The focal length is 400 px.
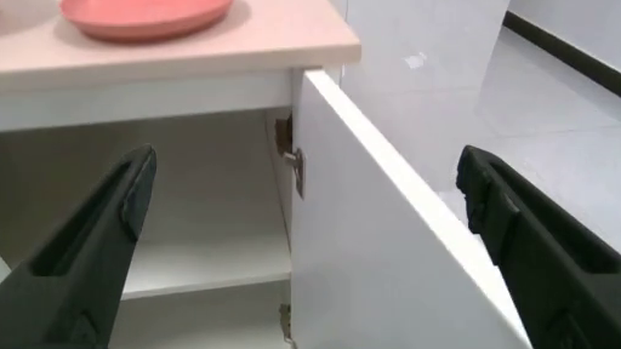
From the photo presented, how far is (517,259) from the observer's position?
3.87 inches

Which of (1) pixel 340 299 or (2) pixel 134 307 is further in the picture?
(2) pixel 134 307

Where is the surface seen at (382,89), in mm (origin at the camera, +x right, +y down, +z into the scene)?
(191, -231, 1089)

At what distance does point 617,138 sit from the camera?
4.740ft

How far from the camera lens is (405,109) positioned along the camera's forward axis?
1156mm

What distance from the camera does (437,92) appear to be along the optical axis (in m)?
1.138

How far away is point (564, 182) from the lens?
4.206ft

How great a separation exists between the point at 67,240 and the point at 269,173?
645mm

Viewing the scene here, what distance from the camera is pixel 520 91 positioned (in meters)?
1.644

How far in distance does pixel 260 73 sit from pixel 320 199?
12.8 cm

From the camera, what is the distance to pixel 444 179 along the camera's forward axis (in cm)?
138.2

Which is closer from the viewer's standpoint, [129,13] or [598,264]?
[598,264]

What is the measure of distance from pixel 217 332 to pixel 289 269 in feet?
0.972

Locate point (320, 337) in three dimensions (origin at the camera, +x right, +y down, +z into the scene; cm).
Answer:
(1.1, 20.1, 49.3)

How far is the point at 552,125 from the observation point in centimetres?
148.5

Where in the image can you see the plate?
(148,4)

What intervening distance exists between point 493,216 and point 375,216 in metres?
0.168

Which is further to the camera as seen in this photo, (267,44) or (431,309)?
(267,44)
